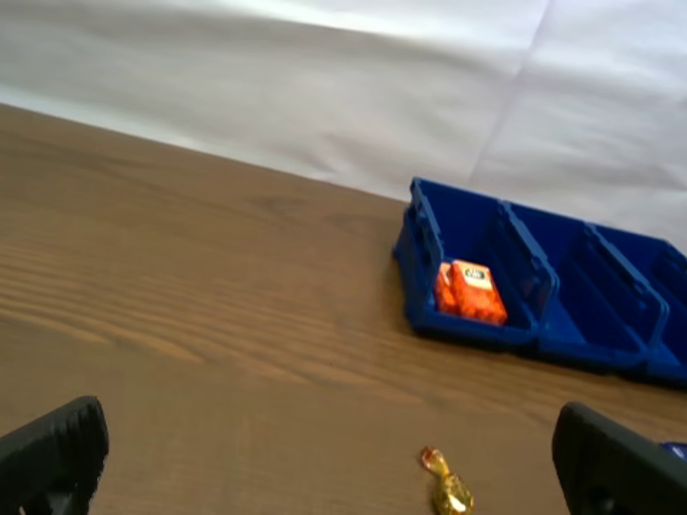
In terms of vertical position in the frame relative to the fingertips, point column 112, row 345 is further up.
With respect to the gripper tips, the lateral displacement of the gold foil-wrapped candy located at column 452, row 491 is 7cm to the right.
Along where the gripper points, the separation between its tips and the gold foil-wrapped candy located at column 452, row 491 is 11cm.
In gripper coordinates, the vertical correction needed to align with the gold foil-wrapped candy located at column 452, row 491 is 16cm down.
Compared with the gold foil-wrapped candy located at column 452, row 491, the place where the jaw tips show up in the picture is higher.
